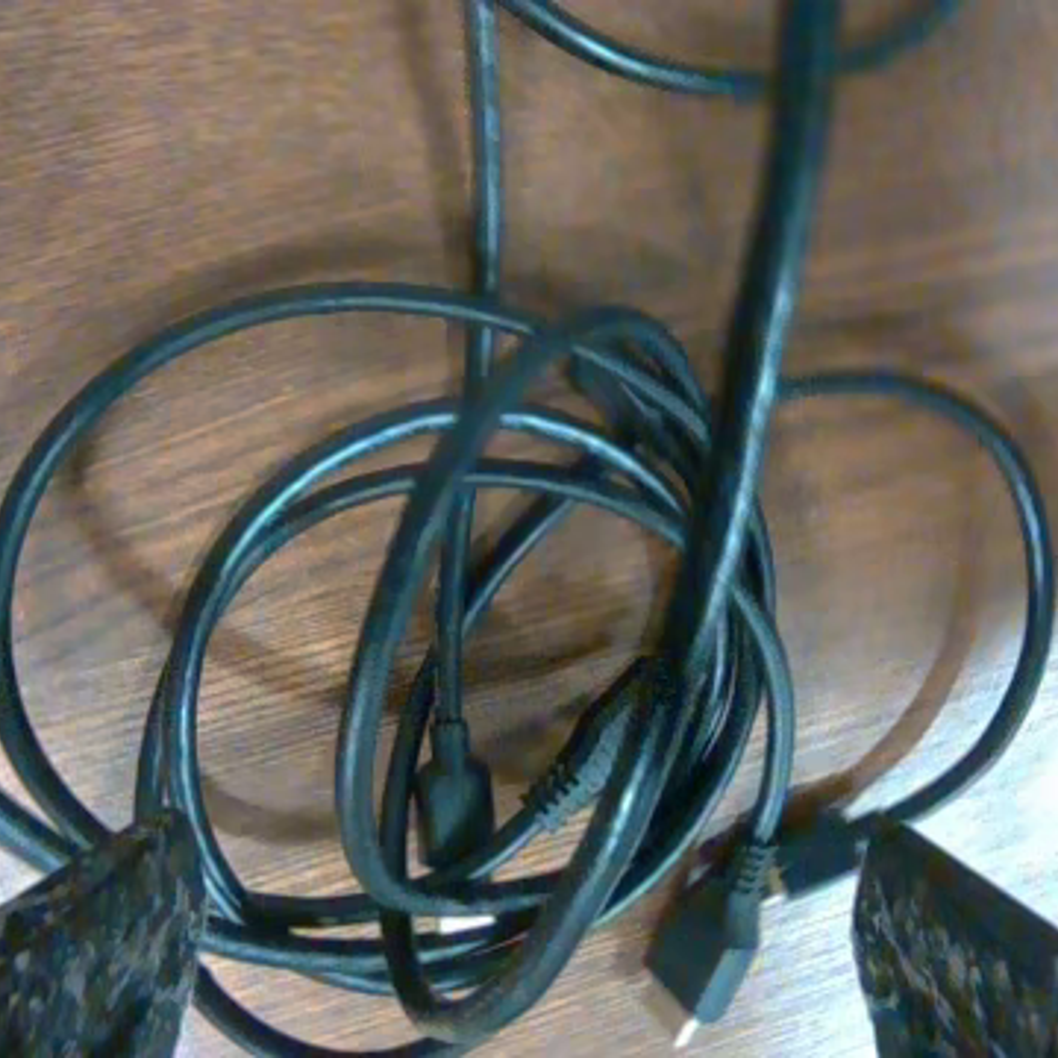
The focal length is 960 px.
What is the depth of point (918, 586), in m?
0.23
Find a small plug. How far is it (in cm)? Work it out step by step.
Location: (706, 941)
Edge pixels: (669, 918), (753, 960)
Span in the image = √((753 − 669)² + (960 − 918)²) = 94 px
Physical span ≈ 2.1 cm
Distance from the camera = focal length × physical span / span in the image = 960 × 2.1 / 94 = 21.4 cm
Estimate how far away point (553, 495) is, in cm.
20.4
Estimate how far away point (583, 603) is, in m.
0.21
